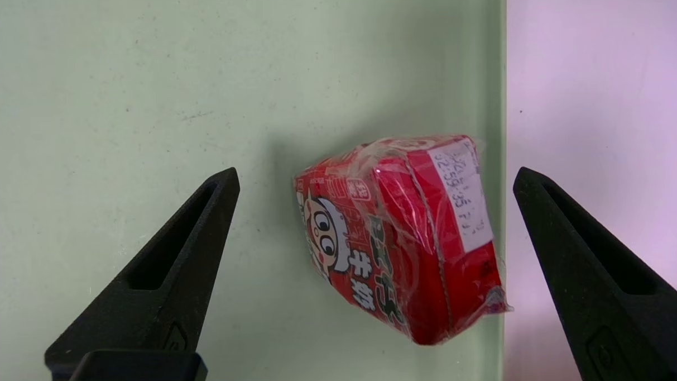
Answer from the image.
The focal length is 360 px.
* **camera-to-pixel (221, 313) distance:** 6.5 inches.
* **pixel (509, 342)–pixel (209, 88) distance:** 7.9 inches.
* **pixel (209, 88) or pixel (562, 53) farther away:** Pixel (562, 53).
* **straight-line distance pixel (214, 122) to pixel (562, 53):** 7.2 inches.
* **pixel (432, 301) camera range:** 3.3 inches.
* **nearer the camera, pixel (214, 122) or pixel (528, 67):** Pixel (214, 122).
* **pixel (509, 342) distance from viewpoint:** 7.6 inches.
